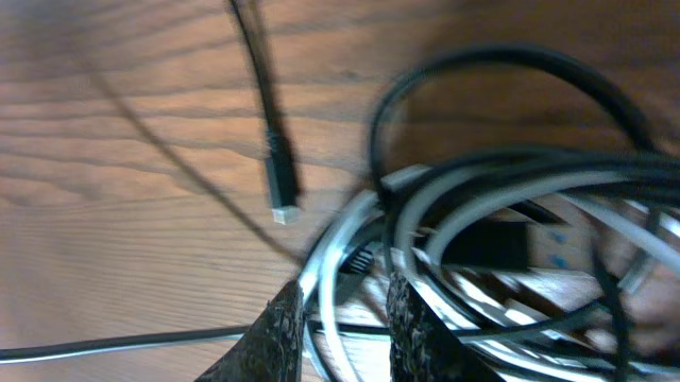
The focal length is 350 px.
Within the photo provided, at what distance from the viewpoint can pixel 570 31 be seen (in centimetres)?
9.1

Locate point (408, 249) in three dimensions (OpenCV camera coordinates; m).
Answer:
(0.024, 0.020, 0.114)

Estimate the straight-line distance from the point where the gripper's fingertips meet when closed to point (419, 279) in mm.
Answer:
35

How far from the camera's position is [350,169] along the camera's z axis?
0.417 feet

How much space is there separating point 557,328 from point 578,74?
0.077m

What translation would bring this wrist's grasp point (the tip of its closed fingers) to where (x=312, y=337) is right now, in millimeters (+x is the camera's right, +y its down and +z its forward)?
(-10, 29, 53)

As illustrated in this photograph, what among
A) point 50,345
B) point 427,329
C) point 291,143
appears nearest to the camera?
point 427,329

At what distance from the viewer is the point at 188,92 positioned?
0.151 meters

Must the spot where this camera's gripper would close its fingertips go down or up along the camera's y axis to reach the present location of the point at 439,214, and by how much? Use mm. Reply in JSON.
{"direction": "up", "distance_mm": 27}

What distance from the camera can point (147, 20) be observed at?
5.95 inches

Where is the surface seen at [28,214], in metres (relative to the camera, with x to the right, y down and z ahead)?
(-0.212, 0.018, 0.235)

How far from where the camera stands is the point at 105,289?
21.6 centimetres

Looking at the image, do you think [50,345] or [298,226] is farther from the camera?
[50,345]

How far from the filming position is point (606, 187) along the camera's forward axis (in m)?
0.089

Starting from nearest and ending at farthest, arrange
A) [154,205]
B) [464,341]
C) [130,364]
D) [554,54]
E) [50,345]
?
1. [554,54]
2. [464,341]
3. [154,205]
4. [130,364]
5. [50,345]

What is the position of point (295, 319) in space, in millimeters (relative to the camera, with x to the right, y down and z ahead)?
(-10, 33, 87)

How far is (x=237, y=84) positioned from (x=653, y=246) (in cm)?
14.5

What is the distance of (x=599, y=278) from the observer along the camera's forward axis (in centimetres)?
10.1

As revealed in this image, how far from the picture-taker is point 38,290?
0.255 m

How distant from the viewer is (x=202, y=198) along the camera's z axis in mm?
162

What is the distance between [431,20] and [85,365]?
316 millimetres

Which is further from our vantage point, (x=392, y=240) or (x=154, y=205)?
(x=154, y=205)

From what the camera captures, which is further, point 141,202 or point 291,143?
point 141,202

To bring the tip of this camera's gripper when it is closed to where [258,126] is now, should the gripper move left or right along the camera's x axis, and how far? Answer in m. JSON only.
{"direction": "left", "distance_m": 0.031}

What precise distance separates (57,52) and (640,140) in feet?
0.832

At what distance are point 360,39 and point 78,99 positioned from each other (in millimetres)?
163
